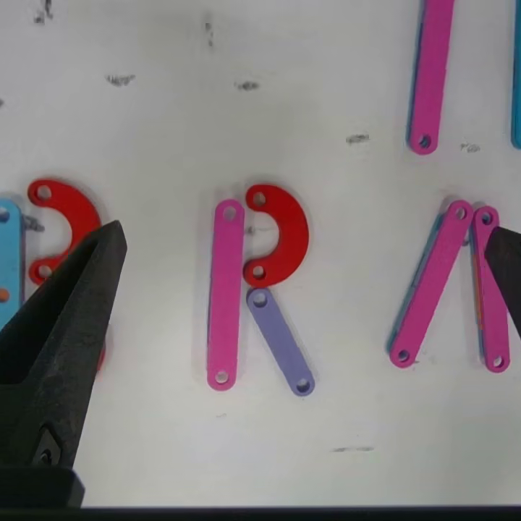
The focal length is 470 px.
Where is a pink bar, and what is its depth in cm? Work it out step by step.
Pixel: (229, 210)
Endpoints: (220, 390), (230, 199)
Apparent span = sqrt((230 - 220)^2 + (390 - 199)^2) = 191 px
Real span ≈ 13.1 cm
Depth = focal length * real span / apparent span = 470 * 13.1 / 191 = 32.2 cm
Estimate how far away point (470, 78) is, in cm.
34.5
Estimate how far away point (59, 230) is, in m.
0.302
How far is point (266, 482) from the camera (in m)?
0.348
